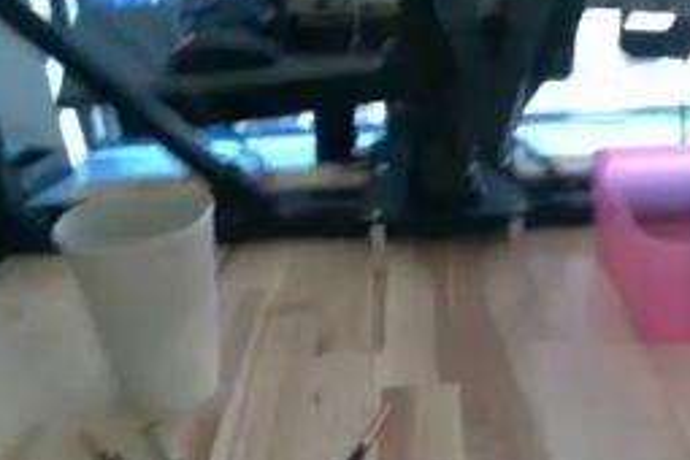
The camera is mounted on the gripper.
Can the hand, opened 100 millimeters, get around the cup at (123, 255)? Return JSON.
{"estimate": true}
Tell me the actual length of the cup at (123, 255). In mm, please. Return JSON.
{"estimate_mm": 122}
